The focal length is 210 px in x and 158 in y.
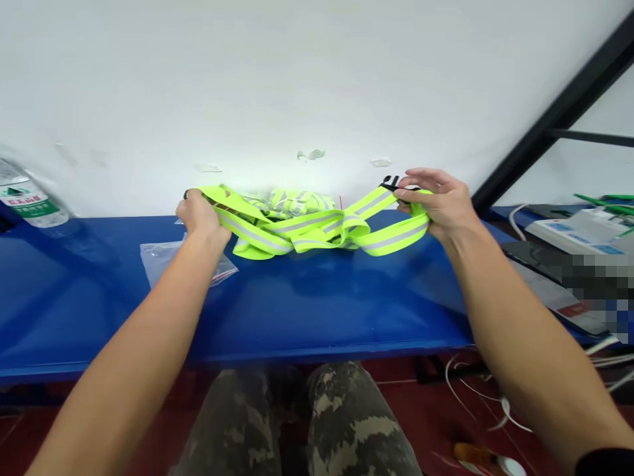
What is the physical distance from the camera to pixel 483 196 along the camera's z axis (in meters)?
0.598

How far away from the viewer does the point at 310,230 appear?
0.326 m

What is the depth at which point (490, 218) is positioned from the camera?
63.8 cm

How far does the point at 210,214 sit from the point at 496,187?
664 millimetres

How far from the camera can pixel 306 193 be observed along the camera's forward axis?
43.0 cm

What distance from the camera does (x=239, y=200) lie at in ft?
1.093

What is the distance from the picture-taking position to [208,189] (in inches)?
12.38

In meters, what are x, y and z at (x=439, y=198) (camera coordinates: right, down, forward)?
(0.151, -0.066, 0.286)

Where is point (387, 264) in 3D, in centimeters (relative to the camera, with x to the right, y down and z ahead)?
(13.0, 6.7, 42.0)

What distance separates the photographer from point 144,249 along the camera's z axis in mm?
343

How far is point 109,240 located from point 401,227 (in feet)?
2.403

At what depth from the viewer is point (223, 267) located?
1.103 feet

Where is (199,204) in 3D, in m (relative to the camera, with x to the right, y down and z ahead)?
(-0.158, -0.059, 0.258)

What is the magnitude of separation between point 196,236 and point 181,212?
6.9cm

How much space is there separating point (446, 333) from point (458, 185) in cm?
35.2

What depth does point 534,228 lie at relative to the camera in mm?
541
